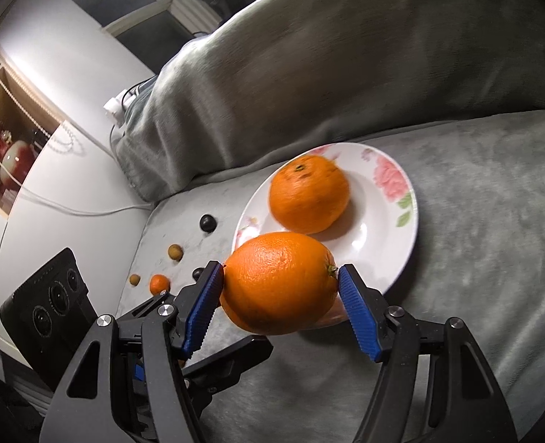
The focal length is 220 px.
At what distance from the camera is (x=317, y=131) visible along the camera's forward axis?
0.263 metres

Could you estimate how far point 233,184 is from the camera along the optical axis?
36.2cm

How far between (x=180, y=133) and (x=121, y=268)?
0.414 m

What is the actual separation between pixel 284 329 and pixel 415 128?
237mm

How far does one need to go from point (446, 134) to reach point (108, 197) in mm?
692

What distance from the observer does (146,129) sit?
0.313 meters

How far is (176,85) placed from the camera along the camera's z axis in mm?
239

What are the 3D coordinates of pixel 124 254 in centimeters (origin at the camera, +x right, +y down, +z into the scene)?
(-40.0, 9.4, 50.3)

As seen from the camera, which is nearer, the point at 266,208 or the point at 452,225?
the point at 452,225

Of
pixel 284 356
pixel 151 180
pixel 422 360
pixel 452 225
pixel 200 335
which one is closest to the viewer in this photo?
pixel 200 335

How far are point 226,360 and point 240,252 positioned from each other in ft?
0.198

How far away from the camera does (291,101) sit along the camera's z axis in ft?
0.741

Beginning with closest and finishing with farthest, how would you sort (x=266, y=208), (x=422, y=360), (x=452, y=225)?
(x=422, y=360)
(x=452, y=225)
(x=266, y=208)

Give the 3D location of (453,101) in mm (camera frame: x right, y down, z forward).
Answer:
(187, -121, 146)

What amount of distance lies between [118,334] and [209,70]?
252 millimetres

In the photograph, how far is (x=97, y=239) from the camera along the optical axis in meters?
0.447

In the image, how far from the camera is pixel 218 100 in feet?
0.775

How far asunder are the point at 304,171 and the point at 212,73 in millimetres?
157

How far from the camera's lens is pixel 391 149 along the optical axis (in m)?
0.202

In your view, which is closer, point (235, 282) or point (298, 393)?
point (235, 282)

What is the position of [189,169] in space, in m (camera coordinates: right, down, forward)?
(-0.161, -0.099, 0.401)

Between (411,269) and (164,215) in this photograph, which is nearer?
(411,269)

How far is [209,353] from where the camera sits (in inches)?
8.47
